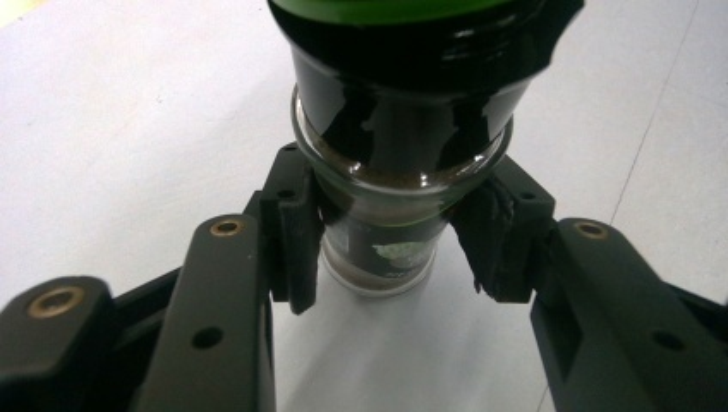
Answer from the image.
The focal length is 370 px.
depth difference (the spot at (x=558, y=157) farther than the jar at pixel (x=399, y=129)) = 4.3 in
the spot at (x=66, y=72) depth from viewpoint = 6.9 in
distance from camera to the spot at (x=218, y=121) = 6.5 in
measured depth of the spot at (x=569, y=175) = 6.1 in
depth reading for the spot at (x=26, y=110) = 6.5 in
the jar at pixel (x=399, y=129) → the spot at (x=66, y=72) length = 7.9 in
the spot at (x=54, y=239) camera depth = 5.4 in
